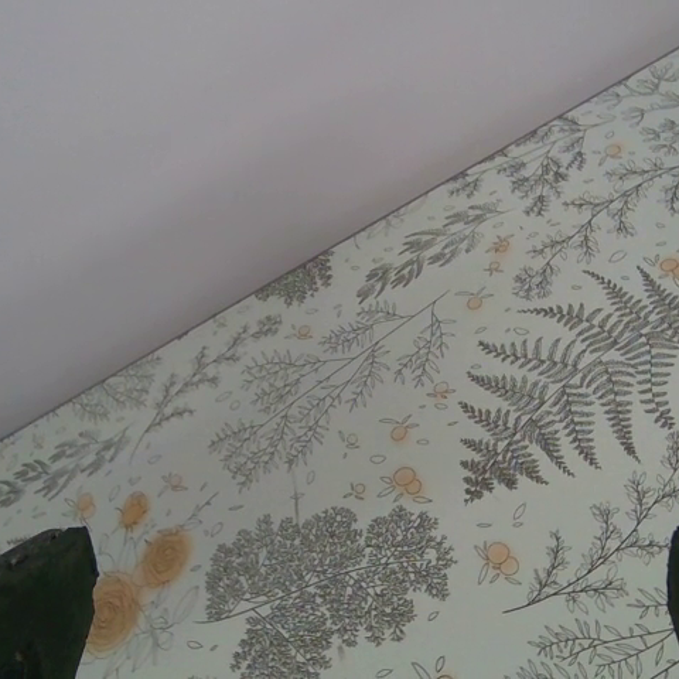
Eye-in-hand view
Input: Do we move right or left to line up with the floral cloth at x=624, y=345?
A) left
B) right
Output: B
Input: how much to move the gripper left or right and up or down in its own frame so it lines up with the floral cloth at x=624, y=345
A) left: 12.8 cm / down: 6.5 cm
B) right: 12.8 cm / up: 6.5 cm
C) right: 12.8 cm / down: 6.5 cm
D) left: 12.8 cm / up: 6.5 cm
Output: C
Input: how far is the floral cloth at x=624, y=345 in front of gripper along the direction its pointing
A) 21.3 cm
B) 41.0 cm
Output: A
